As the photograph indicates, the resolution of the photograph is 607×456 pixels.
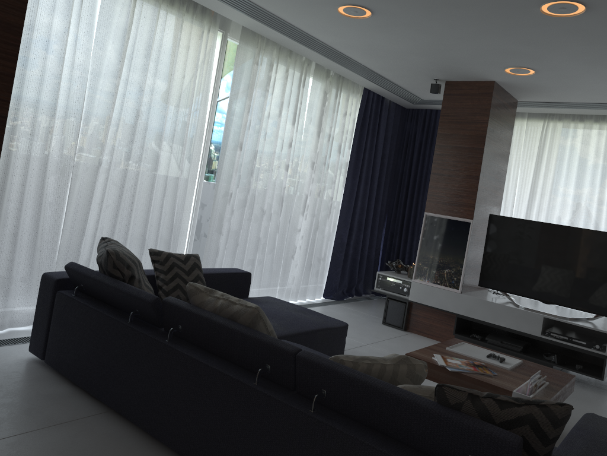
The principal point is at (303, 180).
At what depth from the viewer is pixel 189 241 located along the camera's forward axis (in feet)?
15.2

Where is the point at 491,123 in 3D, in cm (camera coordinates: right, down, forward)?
(182, -55, 507)

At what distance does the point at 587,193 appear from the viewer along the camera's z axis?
581 cm

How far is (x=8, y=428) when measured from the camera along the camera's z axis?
224cm

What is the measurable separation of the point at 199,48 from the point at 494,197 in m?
3.28

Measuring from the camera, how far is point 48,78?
3.45 metres

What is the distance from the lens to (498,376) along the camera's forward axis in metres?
3.01

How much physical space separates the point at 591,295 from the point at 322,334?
246 cm

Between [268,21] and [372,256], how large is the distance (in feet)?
11.9

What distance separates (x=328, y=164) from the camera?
5.91 meters

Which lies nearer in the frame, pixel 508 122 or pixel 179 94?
pixel 179 94

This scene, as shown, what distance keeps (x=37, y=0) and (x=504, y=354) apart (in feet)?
12.5

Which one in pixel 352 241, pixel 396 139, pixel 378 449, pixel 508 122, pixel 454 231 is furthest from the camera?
pixel 396 139

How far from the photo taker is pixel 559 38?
366 cm

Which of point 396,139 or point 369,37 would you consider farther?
point 396,139

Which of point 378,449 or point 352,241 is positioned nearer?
point 378,449

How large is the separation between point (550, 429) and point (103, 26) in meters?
3.53

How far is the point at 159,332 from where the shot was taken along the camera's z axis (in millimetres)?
2477

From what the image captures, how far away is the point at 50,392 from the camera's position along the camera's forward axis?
104 inches

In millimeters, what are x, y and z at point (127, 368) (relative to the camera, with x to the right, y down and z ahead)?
(-830, 882, 2471)

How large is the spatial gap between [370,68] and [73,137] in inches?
116

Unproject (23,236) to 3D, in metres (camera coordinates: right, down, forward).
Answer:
(-1.84, 0.36, 3.45)

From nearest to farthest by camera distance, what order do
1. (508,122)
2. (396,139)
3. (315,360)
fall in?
(315,360), (508,122), (396,139)
